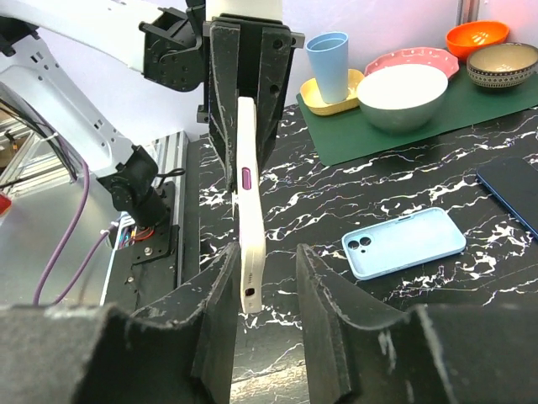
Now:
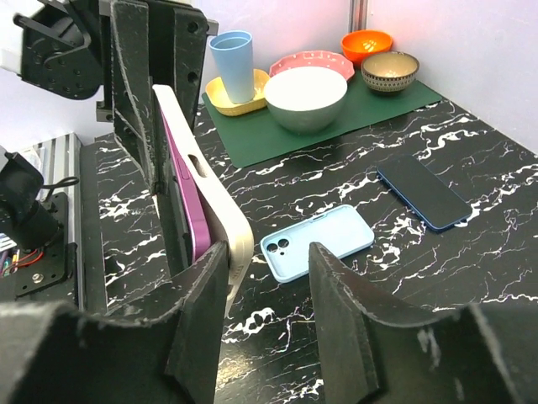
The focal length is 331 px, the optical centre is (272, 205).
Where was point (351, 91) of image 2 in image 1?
[454, 88]
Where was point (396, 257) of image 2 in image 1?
[490, 268]
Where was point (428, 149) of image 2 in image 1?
out of view
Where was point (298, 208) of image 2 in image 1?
[383, 208]
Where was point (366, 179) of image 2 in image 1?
[463, 182]
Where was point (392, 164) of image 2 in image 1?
[495, 167]
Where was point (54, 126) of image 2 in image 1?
[170, 124]
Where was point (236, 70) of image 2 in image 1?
[330, 70]
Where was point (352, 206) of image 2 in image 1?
[443, 210]
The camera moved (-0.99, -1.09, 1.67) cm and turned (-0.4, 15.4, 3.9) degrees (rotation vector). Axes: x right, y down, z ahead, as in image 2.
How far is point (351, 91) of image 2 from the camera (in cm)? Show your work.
Same point in image 1: (454, 88)
Lens distortion: small
Without the rotation = (454, 88) rotated by (0.4, -15.4, -3.9) degrees = (344, 89)
Disparity in x = 344 − 351 = -7 px, too small to triangulate
Depth ≈ 71.7 cm
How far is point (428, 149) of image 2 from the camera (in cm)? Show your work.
Same point in image 1: out of view, so can't triangulate
Depth ≈ 57.5 cm
